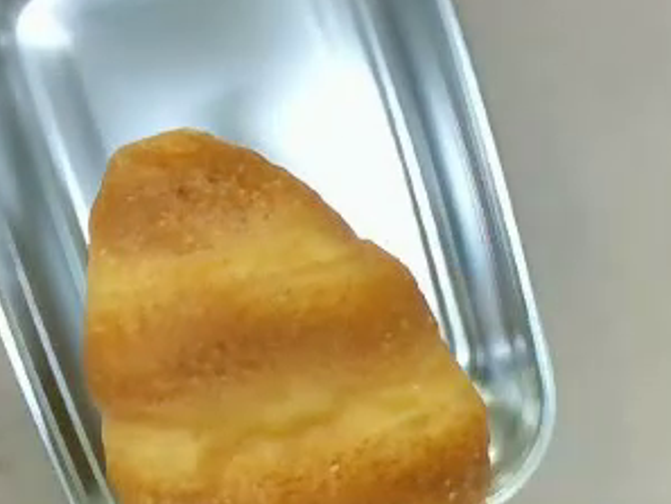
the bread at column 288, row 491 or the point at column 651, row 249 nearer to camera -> the bread at column 288, row 491
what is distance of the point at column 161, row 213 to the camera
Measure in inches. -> 4.2 inches
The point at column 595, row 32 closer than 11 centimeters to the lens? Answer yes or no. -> no
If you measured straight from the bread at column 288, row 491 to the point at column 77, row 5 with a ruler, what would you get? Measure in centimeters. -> 18.2 centimeters
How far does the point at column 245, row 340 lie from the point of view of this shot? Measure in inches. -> 4.0 inches
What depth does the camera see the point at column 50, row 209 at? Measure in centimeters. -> 23.6 centimeters
